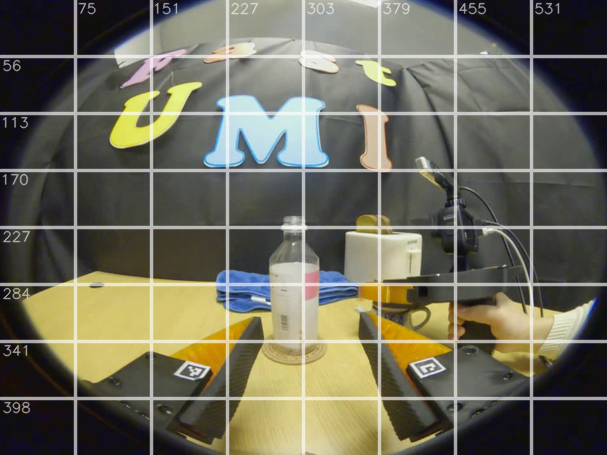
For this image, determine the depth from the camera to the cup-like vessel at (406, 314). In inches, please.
9 inches
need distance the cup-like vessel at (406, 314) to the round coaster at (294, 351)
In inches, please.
6 inches
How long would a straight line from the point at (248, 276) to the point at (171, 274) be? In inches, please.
10 inches
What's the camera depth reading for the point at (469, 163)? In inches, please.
23 inches
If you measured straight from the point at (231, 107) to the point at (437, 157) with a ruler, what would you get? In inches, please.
33 inches
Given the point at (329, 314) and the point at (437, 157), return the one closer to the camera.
the point at (329, 314)
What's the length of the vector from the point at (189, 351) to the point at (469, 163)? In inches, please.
38 inches
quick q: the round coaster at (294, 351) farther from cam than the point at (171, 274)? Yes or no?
no
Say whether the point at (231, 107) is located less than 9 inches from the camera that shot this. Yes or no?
no
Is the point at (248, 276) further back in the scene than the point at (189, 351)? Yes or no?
yes
